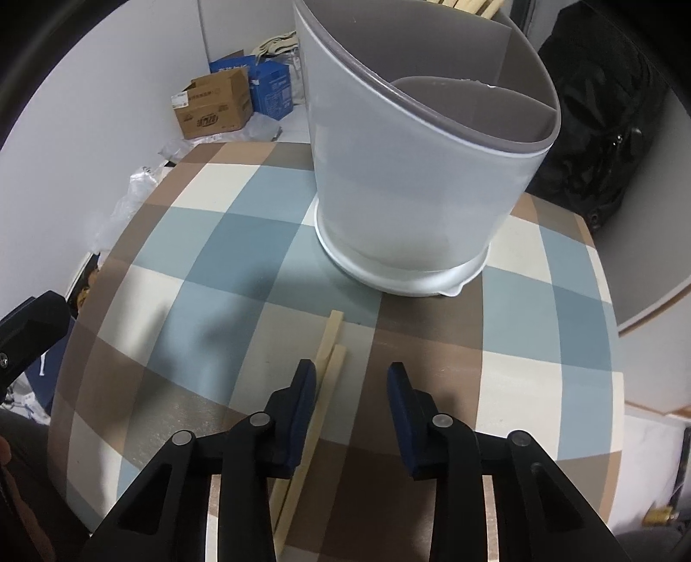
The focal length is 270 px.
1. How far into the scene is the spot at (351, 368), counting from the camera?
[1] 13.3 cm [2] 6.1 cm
1
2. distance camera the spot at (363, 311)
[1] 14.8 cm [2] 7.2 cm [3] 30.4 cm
1
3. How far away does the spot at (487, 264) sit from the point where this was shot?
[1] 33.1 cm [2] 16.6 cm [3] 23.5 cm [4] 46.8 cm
2
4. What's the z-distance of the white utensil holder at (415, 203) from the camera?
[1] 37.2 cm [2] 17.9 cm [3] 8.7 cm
3
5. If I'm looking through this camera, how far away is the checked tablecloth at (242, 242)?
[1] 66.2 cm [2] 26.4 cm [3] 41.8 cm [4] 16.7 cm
4
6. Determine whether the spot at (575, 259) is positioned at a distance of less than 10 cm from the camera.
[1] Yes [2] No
2
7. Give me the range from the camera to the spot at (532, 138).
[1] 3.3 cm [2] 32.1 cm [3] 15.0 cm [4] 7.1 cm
4
